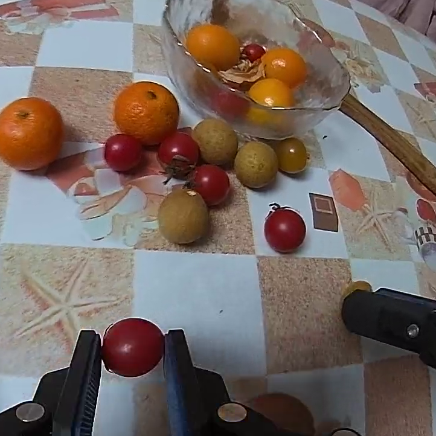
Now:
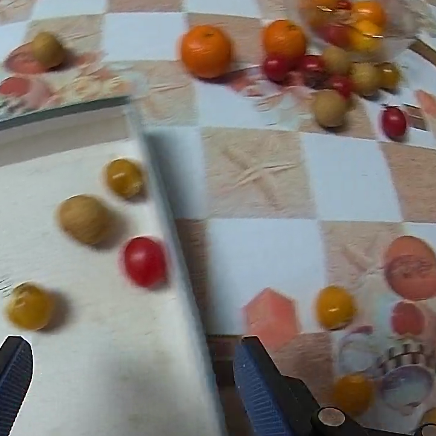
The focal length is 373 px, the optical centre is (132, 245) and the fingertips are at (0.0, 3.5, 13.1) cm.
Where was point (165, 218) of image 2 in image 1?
out of view
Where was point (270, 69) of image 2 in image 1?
[113, 156]
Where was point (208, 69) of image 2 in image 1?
[25, 159]
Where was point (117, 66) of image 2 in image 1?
out of view
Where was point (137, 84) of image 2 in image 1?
out of view
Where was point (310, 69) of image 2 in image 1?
[171, 155]
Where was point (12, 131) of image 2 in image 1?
out of view
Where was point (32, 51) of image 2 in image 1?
out of view
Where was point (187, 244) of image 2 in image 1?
out of view
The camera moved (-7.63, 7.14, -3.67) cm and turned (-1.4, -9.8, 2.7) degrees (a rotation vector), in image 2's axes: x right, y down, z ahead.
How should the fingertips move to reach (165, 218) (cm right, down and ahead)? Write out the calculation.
Same point in image 1: out of view, so can't triangulate
Depth by eye ≈ 16.8 cm
Right of the camera = (x - centre x) * depth / focal length = (165 - 132) * 16.8 / 373 = 1.5 cm
Down from the camera = (y - centre y) * depth / focal length = (218 - 245) * 16.8 / 373 = -1.2 cm
Offset = (right, down, depth) - fingertips = (1.5, -1.2, 16.8) - (0.0, 3.5, 13.1) = (1.5, -4.7, 3.7) cm
Between the fingers? no
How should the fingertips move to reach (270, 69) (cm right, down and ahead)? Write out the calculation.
Same point in image 1: (113, 156)
Lens distortion: too large to triangulate
Depth by eye ≈ 22.5 cm
Right of the camera ≈ 9.5 cm
Down from the camera ≈ -12.2 cm
Offset = (right, down, depth) - fingertips = (9.5, -12.2, 22.5) - (0.0, 3.5, 13.1) = (9.5, -15.7, 9.4) cm
Between the fingers? no
